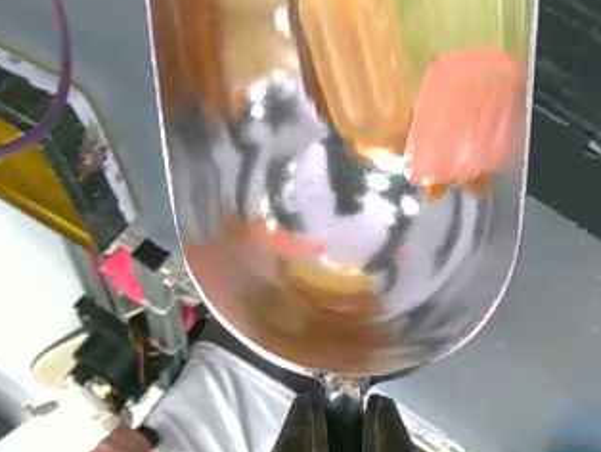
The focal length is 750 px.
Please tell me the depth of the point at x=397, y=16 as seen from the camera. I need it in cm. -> around 10.8 centimetres
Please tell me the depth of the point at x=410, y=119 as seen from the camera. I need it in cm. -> around 11.4 centimetres
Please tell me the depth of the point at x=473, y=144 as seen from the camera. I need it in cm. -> around 11.6 centimetres
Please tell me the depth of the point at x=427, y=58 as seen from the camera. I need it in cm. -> around 11.1 centimetres
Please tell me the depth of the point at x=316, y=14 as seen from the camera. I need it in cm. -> around 10.9 centimetres
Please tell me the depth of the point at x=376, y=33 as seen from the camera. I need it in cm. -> around 10.9 centimetres
